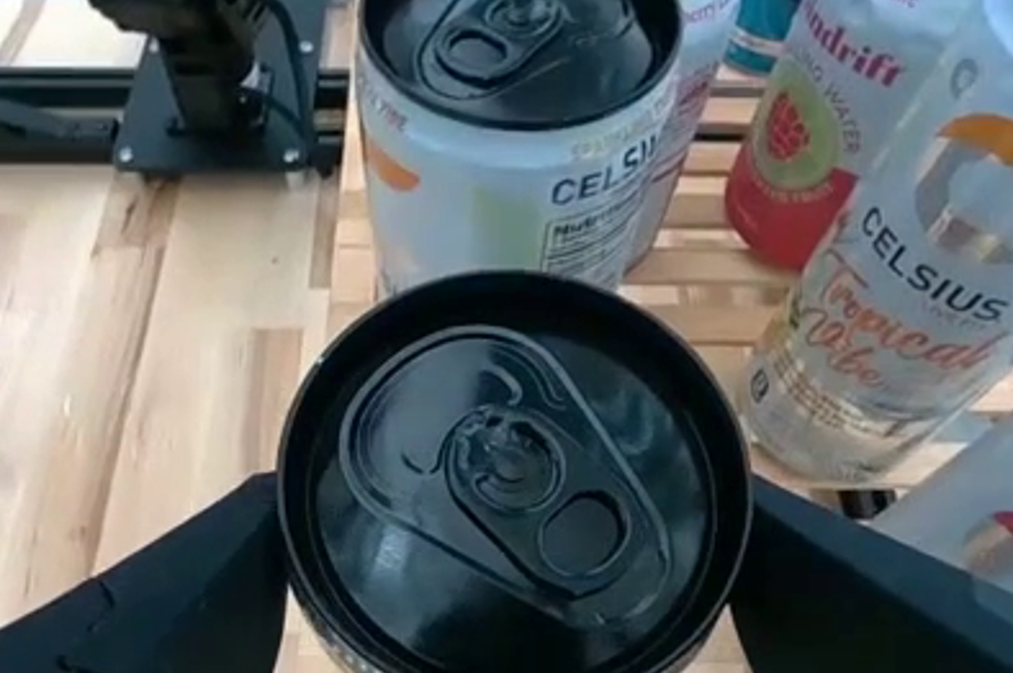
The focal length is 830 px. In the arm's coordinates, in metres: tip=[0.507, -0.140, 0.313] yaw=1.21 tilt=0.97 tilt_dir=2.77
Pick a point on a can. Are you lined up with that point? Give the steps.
Can: at (515, 499)
Spot straight below the gripper: (512, 502)
Error right in the image ≈ -0.002 m
Error up in the image ≈ -0.006 m
Image right, in the arm's axes = (cos(yaw), sin(yaw)) = (cos(1.21), sin(1.21)) = (0.353, 0.936)
Image up, in the arm's axes = (-sin(yaw), cos(yaw)) = (-0.936, 0.353)
Move = error right × image right + error up × image up = -0.002 × (0.353, 0.936) + (-0.006) × (-0.936, 0.353) = (0.005, -0.004) m
Target = tip + move = (0.507, -0.140) + (0.005, -0.004) = (0.512, -0.144) m
Distance to move = √(0.005² + (-0.004)²) = 0.006 m
Lined up (within 0.02 m)? 0.006 < 0.02, so yes
